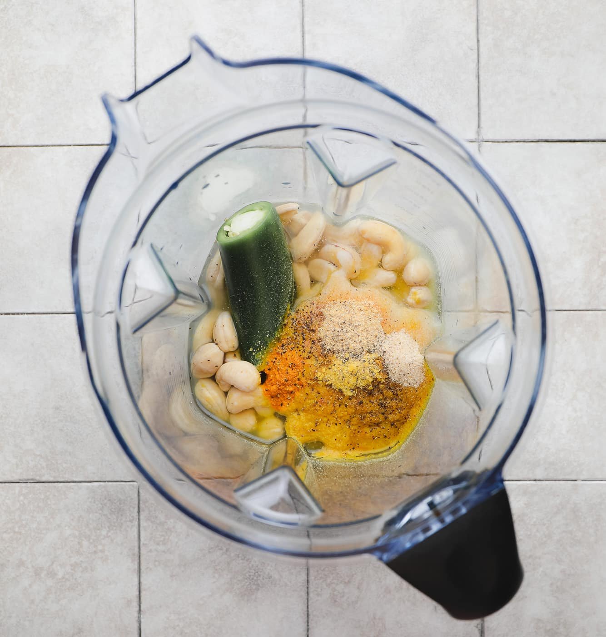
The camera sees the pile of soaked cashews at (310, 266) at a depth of 39.2cm.
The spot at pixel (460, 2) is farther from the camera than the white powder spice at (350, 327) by 6.7cm.
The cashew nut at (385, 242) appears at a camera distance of 39.0cm.
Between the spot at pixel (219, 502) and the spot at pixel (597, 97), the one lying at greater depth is the spot at pixel (597, 97).
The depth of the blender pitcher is 34.7cm.
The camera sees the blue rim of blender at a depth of 33.3cm.
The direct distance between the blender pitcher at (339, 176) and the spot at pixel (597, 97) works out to 17.6cm.
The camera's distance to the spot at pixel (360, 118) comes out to 35.4cm.
